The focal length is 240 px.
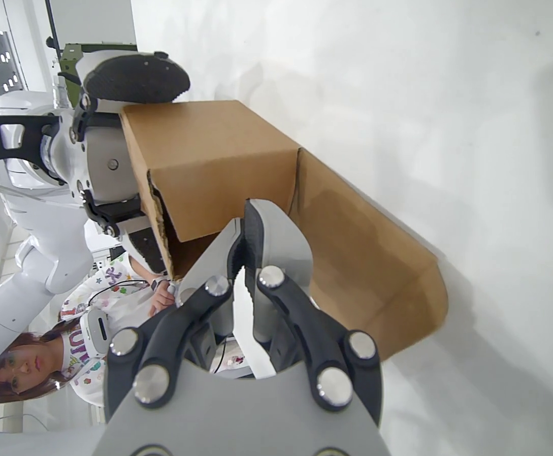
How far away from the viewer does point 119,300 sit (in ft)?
2.73

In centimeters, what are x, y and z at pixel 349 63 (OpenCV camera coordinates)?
(3.1, -7.0, 9.8)

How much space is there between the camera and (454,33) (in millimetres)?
67

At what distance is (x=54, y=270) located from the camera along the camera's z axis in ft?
1.27

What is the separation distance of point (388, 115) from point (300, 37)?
0.208ft

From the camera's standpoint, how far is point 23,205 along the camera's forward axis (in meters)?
0.26

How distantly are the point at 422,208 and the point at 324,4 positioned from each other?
3.79 inches

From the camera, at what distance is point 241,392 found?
0.06 meters

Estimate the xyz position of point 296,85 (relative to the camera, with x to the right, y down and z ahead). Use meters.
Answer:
(0.011, -0.078, 0.126)

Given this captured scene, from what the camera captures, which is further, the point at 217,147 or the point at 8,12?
the point at 8,12

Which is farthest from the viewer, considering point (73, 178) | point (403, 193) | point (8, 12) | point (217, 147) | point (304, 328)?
point (8, 12)

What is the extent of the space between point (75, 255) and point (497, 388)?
54.0 centimetres

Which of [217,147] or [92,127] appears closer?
[217,147]

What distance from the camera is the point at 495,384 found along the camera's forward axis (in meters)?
0.09

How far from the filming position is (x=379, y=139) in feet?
0.32

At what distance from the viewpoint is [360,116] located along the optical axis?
101 millimetres

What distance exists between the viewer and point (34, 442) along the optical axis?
298 millimetres

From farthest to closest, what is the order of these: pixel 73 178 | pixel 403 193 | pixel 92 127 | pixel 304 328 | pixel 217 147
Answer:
pixel 73 178
pixel 92 127
pixel 217 147
pixel 403 193
pixel 304 328

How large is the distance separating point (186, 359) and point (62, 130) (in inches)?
7.70

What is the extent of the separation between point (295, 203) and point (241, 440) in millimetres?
120

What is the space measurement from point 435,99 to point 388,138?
0.81 inches

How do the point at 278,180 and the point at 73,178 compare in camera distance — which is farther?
the point at 73,178

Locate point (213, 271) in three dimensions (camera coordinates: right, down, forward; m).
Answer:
(-0.025, 0.017, 0.094)
